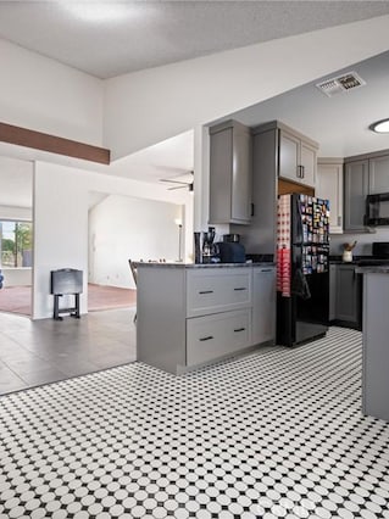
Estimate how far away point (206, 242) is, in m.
3.36
